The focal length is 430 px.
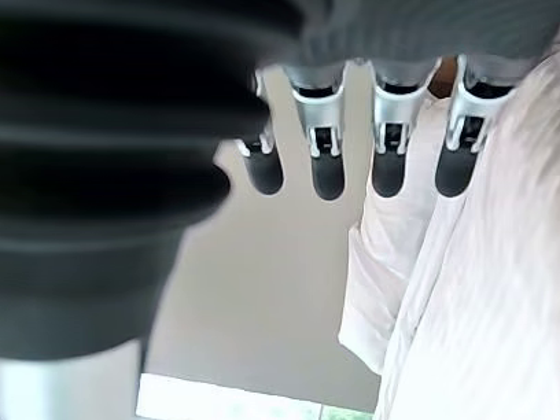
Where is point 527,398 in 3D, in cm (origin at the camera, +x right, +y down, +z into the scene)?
(23.3, 17.7, 37.2)

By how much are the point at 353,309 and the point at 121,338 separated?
141.9 cm

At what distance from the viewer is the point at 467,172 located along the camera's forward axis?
0.493ft

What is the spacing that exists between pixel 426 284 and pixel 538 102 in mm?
480

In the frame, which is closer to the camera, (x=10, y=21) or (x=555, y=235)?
(x=10, y=21)

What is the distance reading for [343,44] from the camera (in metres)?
0.079

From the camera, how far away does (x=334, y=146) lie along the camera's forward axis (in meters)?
0.166

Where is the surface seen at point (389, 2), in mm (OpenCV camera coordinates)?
(17, -32, 71)

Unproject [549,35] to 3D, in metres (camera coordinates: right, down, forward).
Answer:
(0.050, -0.032, 0.081)

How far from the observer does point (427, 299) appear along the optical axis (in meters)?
0.979

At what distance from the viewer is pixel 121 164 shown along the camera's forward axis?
2.33 inches

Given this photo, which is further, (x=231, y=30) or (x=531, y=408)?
(x=531, y=408)

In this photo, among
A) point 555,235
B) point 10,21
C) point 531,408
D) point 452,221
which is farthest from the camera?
point 452,221

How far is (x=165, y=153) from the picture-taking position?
62 millimetres

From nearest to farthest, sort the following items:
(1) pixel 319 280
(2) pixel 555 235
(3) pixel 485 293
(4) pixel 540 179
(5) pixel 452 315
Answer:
(2) pixel 555 235, (4) pixel 540 179, (3) pixel 485 293, (5) pixel 452 315, (1) pixel 319 280

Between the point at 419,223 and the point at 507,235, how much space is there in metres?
0.592

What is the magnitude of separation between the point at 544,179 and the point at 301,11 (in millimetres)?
508

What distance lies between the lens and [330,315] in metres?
1.642

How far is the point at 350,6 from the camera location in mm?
71

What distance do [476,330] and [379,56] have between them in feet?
1.929

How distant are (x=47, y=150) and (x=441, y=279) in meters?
0.909

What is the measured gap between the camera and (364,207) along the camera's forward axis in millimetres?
1360

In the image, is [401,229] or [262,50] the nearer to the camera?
[262,50]
